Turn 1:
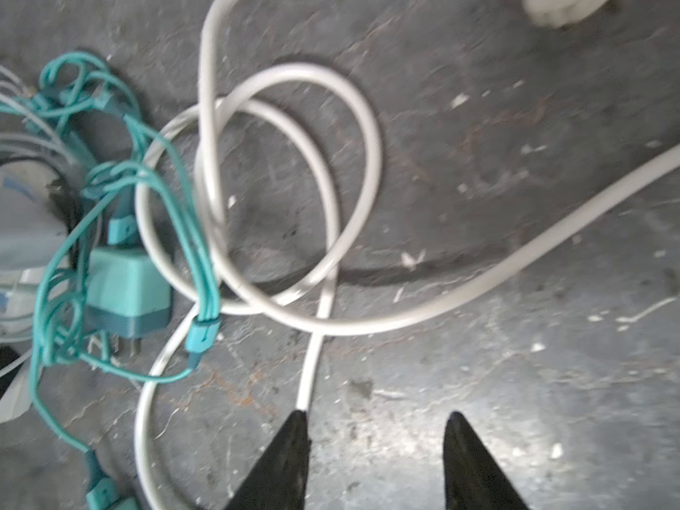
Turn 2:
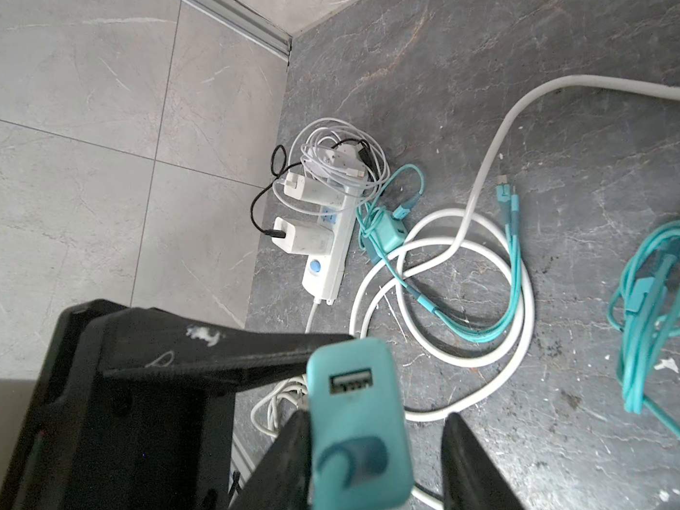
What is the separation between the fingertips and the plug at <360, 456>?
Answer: 1.1 cm
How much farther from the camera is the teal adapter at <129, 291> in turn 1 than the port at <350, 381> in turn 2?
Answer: 9.8 cm
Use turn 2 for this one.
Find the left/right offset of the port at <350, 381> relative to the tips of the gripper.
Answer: 0.7 cm to the left
